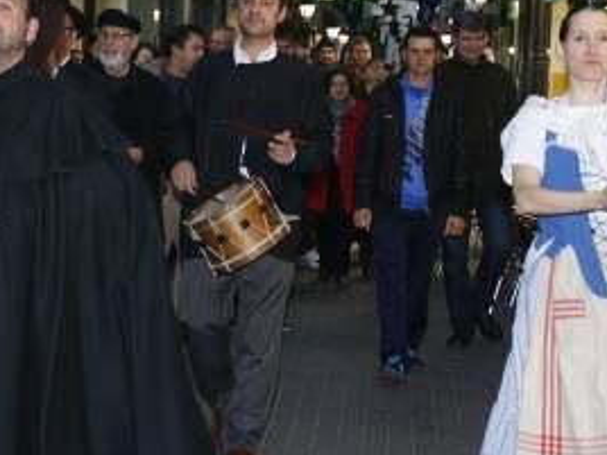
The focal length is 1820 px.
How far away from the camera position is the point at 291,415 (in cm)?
900

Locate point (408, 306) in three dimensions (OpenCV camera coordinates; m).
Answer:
(0.60, 0.45, 10.51)

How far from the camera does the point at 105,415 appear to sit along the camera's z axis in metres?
4.85

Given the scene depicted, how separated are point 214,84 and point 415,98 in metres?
3.24

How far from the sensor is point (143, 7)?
95.2ft

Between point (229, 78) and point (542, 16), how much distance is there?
32.9 metres

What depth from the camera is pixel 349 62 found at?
17.6m

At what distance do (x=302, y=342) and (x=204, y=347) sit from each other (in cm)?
393

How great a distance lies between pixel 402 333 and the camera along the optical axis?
10234 mm

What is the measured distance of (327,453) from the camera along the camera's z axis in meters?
8.07

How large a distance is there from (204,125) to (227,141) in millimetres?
136

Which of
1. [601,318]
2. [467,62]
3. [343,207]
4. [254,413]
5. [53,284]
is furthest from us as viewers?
[343,207]

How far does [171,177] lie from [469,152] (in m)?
3.86

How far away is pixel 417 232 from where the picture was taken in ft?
35.0

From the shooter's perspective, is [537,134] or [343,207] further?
[343,207]

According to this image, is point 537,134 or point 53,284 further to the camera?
point 537,134

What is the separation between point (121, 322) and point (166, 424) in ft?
1.00

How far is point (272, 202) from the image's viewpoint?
736 cm

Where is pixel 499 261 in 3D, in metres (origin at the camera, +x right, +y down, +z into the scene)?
(1.26, 0.22, 11.81)

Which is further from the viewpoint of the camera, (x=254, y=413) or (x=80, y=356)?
(x=254, y=413)

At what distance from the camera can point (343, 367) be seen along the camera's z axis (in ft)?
34.7

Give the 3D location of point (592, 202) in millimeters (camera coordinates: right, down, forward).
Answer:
(859, -75, 5472)

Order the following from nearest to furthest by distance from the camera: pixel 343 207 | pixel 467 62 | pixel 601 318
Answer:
pixel 601 318, pixel 467 62, pixel 343 207
